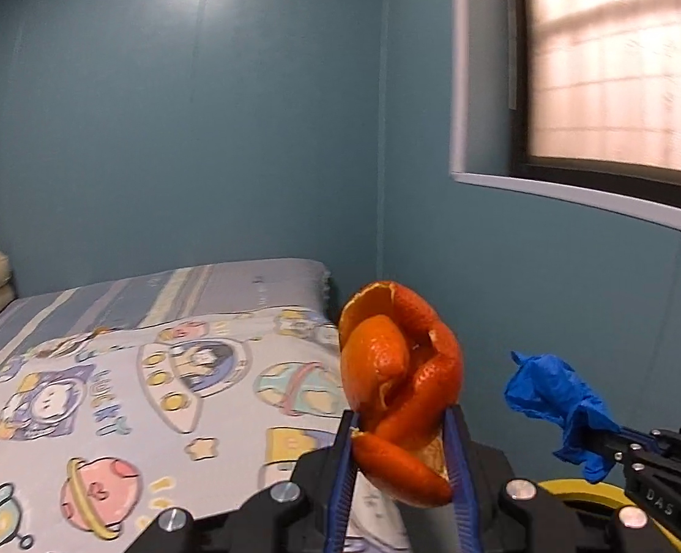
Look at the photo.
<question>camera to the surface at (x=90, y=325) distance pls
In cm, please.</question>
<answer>109.3</answer>
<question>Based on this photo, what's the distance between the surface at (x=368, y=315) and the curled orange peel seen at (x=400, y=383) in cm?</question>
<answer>3.2</answer>
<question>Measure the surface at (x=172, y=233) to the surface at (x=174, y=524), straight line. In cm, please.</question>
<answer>178.4</answer>
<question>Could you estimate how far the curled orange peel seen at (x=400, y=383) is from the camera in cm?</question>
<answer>11.3</answer>
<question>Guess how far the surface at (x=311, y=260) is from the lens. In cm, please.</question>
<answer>177.5</answer>
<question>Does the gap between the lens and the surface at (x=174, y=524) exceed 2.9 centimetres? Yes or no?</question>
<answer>Yes.</answer>
